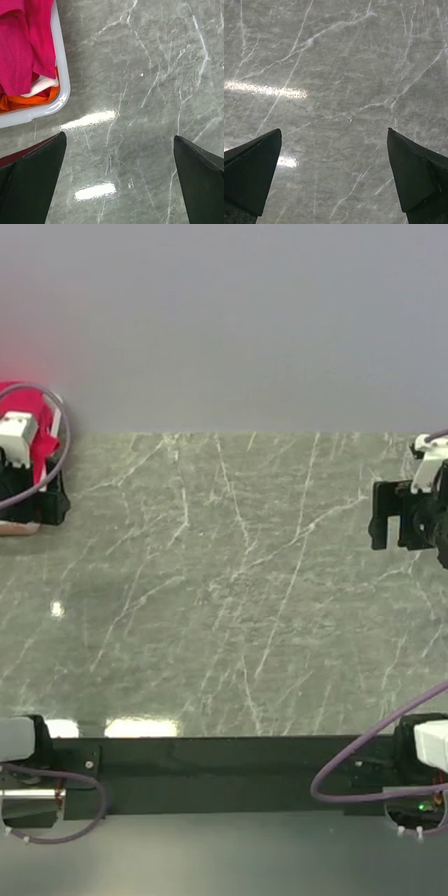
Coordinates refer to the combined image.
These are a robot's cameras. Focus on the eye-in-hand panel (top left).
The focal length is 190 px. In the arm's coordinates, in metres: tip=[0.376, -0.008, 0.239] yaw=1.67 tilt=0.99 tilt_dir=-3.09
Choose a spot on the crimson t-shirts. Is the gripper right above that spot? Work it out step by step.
Crimson t-shirts: pixel (7, 44)
Going straight down, the gripper lands at: (116, 137)
Error right in the image ≈ -0.152 m
Error up in the image ≈ 0.124 m
Image right, in the arm's axes = (cos(yaw), sin(yaw)) = (cos(1.67), sin(1.67)) = (-0.099, 0.995)
Image up, in the arm's axes = (-sin(yaw), cos(yaw)) = (-0.995, -0.099)
Move = error right · image right + error up · image up = -0.152 · (-0.099, 0.995) + 0.124 · (-0.995, -0.099) = (-0.108, -0.164) m
New position = tip + move = (0.376, -0.008) + (-0.108, -0.164) = (0.268, -0.172) m
Length of the move = √((-0.108)² + (-0.164)²) = 0.196 m
Lined up (within 0.02 m)? 0.196 ≥ 0.02, so no
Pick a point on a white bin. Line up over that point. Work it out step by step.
White bin: pixel (63, 81)
Going straight down, the gripper lands at: (116, 137)
Error right in the image ≈ -0.080 m
Error up in the image ≈ 0.079 m
Image right, in the arm's axes = (cos(yaw), sin(yaw)) = (cos(1.67), sin(1.67)) = (-0.099, 0.995)
Image up, in the arm's axes = (-sin(yaw), cos(yaw)) = (-0.995, -0.099)
Move = error right · image right + error up · image up = -0.080 · (-0.099, 0.995) + 0.079 · (-0.995, -0.099) = (-0.071, -0.087) m
New position = tip + move = (0.376, -0.008) + (-0.071, -0.087) = (0.305, -0.095) m
Length of the move = √((-0.071)² + (-0.087)²) = 0.112 m
Lined up before the move (within 0.02 m)? 0.112 ≥ 0.02, so no
